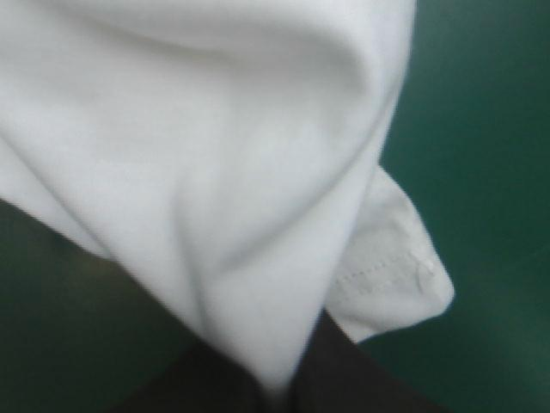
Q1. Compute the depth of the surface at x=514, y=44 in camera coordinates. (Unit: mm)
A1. 103

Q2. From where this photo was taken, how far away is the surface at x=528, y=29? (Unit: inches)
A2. 4.0

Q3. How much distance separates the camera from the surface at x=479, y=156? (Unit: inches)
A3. 4.4

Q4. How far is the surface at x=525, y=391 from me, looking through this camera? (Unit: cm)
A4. 13.8

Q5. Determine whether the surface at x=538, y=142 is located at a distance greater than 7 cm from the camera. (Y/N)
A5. Y

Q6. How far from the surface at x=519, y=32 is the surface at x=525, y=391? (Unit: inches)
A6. 4.4

